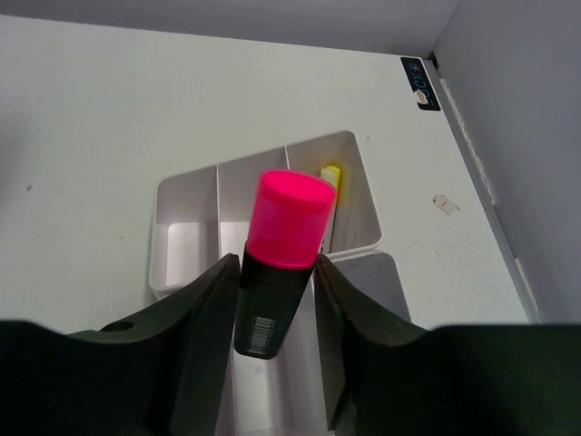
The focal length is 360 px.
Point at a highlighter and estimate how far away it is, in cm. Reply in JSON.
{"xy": [293, 203], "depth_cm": 12.0}
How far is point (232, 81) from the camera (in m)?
0.452
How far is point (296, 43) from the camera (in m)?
0.565
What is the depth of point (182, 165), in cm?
37.7
